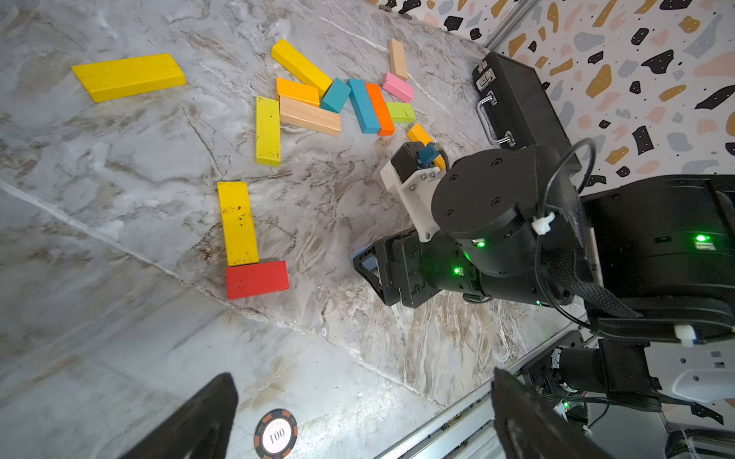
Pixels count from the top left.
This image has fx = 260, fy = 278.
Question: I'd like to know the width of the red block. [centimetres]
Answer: Around 3.0 centimetres, I'd say.

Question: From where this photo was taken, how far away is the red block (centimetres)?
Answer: 26.7 centimetres from the camera.

